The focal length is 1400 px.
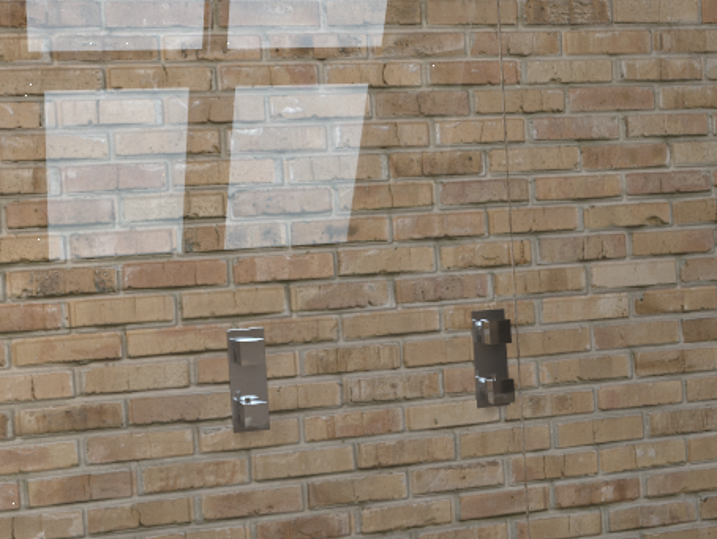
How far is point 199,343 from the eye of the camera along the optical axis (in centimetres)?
232

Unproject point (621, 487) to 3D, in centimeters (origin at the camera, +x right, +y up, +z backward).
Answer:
(48, -40, -251)

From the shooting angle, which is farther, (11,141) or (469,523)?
(469,523)

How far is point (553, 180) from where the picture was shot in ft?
8.13

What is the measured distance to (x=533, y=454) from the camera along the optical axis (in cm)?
247

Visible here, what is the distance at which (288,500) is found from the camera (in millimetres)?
2355

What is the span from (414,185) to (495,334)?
30 cm

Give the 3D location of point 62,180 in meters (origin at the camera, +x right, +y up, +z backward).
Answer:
(-0.47, 0.14, -2.26)

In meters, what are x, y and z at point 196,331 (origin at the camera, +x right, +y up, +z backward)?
(-0.26, -0.10, -2.31)

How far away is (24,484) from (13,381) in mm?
163

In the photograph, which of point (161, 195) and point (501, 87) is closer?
point (161, 195)

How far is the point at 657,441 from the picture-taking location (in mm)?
2531

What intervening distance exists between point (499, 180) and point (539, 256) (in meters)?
0.15

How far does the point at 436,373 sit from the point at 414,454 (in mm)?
144

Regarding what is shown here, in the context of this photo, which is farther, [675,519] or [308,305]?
[675,519]

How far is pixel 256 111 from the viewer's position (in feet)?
7.67

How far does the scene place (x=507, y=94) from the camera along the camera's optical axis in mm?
2453

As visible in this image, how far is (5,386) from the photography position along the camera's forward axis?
2237mm

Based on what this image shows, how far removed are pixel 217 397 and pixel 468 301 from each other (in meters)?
0.47

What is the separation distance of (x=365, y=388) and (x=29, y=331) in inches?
22.0

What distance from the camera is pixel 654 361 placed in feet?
8.31
